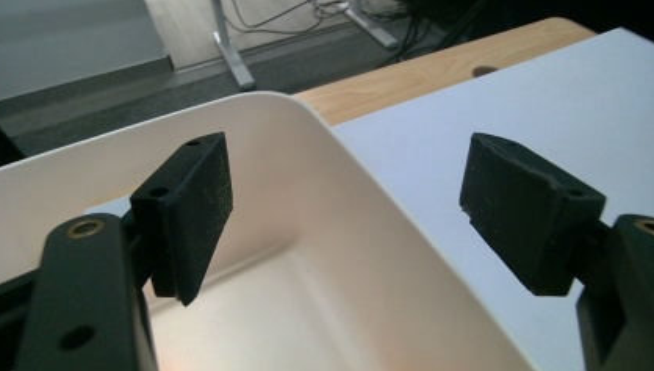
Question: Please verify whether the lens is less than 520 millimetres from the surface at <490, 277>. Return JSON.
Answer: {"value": true}

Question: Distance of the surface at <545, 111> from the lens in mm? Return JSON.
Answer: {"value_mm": 411}

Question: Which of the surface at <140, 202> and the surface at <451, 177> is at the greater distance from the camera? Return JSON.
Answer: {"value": "surface at <451, 177>"}

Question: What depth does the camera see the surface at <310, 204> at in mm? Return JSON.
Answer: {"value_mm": 239}

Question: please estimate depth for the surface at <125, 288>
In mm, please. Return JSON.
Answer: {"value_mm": 56}

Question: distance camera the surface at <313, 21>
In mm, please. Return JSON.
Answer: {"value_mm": 2001}

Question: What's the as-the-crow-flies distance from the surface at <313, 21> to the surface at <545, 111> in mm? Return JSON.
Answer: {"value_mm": 1852}

